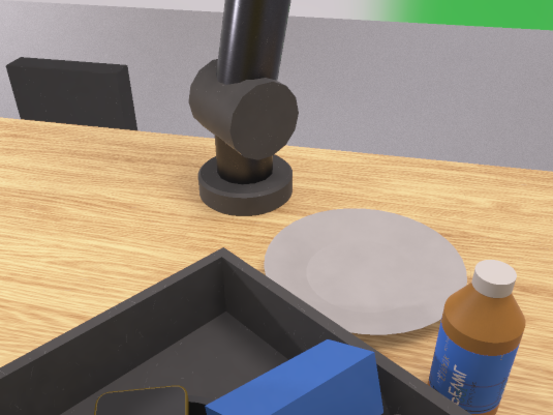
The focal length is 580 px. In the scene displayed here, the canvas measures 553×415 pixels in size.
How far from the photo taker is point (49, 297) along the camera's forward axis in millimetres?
624

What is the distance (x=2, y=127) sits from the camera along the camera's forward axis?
98.9cm

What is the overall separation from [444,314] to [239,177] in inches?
14.44

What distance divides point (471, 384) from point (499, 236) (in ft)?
0.991

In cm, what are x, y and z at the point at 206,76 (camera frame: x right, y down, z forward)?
(-8.8, -16.4, 72.6)

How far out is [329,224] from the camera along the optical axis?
715 mm

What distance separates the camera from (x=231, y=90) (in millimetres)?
683

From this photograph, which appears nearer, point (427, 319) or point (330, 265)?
point (427, 319)

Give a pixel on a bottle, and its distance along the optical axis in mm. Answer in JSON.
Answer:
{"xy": [479, 341], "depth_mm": 433}

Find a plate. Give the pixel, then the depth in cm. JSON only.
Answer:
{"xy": [367, 269], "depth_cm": 65.5}

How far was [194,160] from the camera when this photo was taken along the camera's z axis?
34.83 inches

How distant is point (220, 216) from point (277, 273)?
0.514 feet

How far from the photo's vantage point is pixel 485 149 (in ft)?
9.076

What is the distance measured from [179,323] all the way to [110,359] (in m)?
0.075

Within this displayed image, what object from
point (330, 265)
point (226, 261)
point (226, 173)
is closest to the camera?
point (226, 261)

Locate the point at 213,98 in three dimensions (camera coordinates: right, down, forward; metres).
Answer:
(-0.076, -0.131, 0.701)

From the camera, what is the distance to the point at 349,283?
635 mm

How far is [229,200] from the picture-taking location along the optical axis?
739 millimetres
